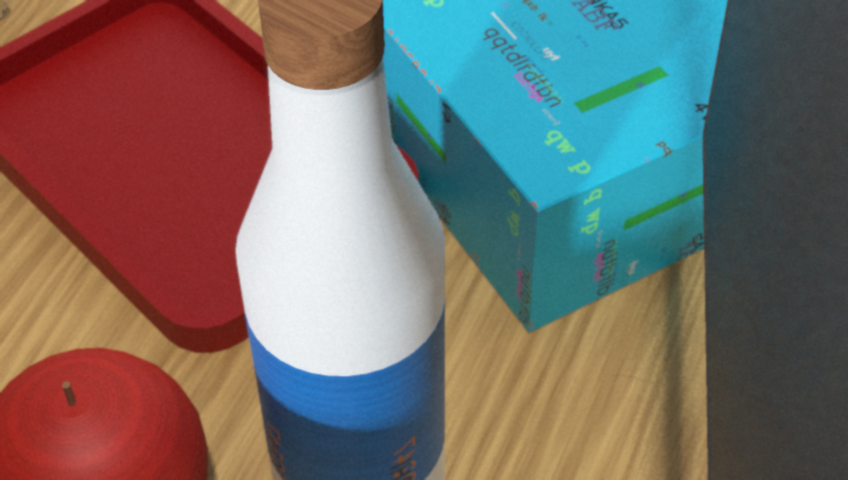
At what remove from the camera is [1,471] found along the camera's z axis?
0.48 metres

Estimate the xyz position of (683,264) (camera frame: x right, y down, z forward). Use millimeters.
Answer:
(104, 10, 607)

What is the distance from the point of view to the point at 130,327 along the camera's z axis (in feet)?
1.93

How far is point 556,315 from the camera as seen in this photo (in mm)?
586

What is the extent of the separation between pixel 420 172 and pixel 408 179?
20.8cm

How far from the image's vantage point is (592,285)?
1.919 feet

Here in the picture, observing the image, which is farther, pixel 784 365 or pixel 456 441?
pixel 456 441

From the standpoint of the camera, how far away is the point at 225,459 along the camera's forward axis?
550 mm

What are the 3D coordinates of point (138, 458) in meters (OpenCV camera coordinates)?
(-0.090, 0.069, 0.478)

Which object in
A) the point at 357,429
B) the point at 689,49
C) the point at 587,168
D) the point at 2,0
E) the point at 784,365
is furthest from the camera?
the point at 2,0

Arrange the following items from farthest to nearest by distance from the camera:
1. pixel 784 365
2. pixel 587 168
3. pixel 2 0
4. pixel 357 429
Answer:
pixel 2 0, pixel 587 168, pixel 357 429, pixel 784 365

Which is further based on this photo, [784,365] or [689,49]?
[689,49]

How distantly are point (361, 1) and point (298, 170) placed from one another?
0.05m

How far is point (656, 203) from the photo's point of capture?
0.57 metres

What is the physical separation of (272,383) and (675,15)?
0.24m

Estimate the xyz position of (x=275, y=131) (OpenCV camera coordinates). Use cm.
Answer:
(-3.8, -2.8, 39.0)

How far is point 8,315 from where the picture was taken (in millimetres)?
594

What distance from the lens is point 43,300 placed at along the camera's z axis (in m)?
0.60

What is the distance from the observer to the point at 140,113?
0.66 metres

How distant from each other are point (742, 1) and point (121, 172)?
0.32 metres

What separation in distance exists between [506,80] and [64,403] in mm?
204

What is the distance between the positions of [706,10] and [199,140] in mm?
219

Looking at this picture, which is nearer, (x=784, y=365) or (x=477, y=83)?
(x=784, y=365)
